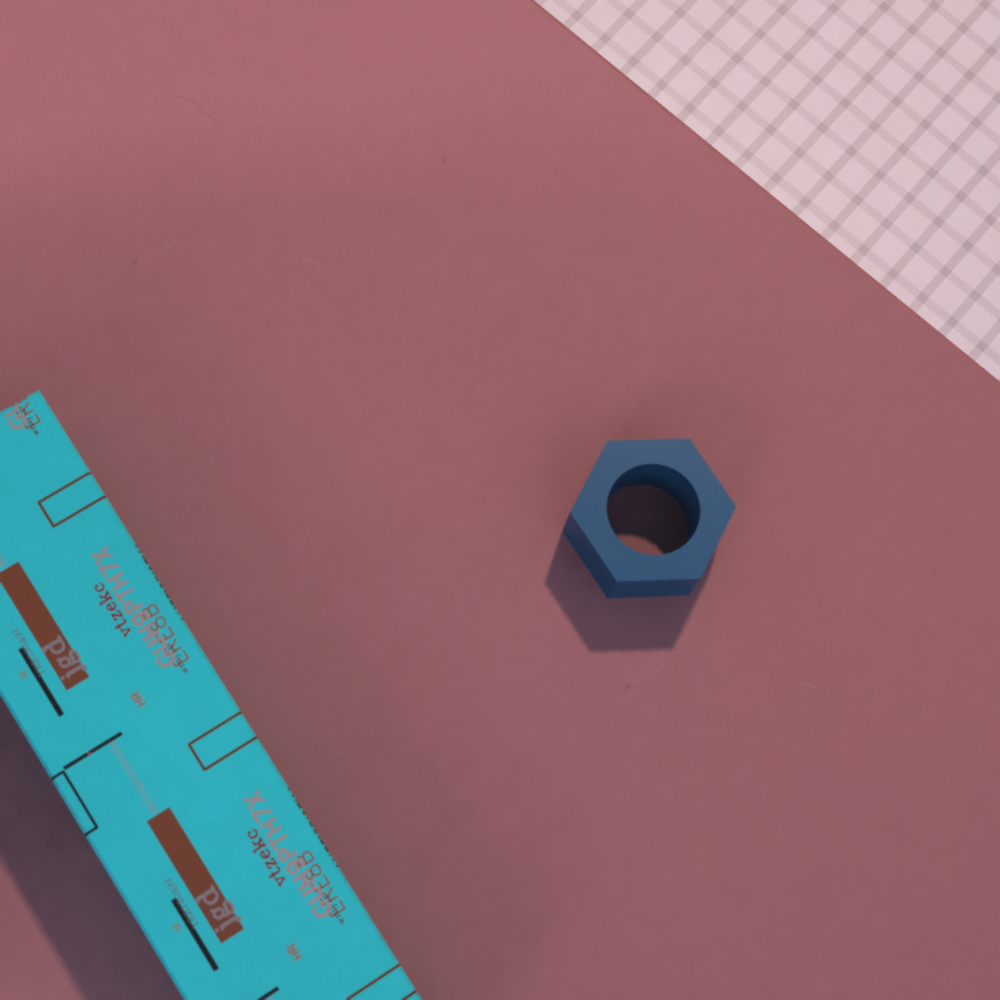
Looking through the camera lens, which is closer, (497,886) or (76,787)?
(76,787)

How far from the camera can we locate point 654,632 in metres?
0.557

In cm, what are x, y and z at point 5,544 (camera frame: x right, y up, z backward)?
(-12.3, -1.1, -51.6)

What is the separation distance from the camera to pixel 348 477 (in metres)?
0.562

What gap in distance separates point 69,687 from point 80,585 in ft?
0.085

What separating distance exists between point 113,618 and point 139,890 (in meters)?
0.067

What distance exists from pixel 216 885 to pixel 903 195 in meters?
1.254

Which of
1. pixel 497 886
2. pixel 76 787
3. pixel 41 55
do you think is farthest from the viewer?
pixel 41 55

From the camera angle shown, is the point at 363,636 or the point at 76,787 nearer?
the point at 76,787

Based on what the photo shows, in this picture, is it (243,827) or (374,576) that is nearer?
(243,827)

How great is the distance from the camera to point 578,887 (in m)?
0.538

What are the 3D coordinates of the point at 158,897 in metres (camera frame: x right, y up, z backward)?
(-0.082, -0.095, -0.496)

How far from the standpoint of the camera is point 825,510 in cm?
57.0

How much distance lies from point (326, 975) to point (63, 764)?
82 millimetres

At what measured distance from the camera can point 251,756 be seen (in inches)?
19.94

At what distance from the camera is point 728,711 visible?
1.814ft

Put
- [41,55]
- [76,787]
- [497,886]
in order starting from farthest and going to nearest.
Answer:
[41,55] → [497,886] → [76,787]

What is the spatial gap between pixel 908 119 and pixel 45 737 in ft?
4.229

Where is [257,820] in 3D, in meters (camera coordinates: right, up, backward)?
(-0.059, -0.078, -0.502)

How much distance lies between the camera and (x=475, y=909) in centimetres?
53.4

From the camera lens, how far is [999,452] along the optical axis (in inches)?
22.77

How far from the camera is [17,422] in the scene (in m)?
0.524

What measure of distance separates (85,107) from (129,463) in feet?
0.348
